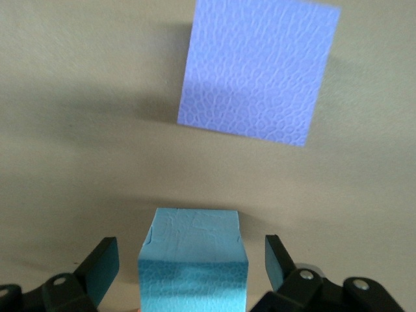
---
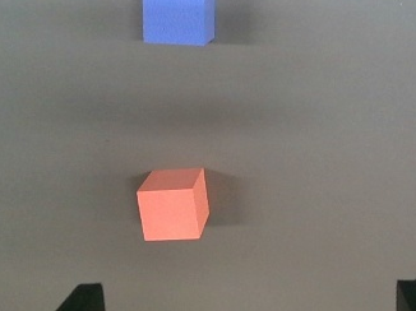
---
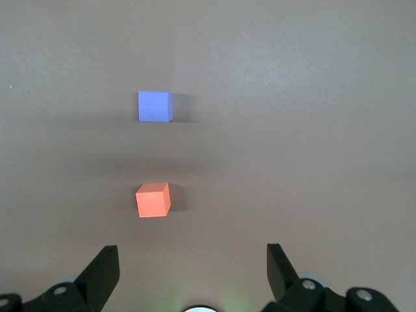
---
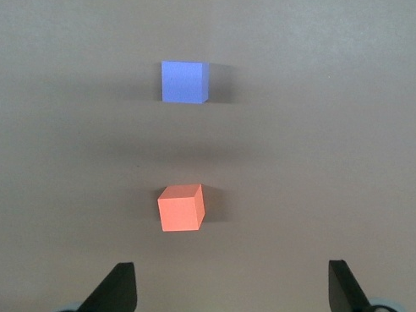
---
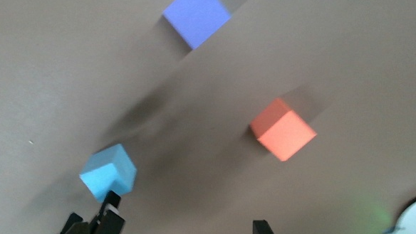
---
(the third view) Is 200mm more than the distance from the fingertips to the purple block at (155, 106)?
No

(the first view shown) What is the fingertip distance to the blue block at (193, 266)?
approx 35mm

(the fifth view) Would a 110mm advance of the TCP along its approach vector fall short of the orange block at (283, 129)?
Yes

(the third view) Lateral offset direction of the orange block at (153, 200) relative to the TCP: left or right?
Left!

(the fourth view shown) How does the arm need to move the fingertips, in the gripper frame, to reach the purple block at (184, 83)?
About 88mm to the left, 117mm up and 334mm forward.

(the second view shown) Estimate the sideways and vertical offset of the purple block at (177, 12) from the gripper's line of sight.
Slide 87mm to the left and 117mm up.

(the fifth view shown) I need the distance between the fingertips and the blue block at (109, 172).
Distance is 259mm.

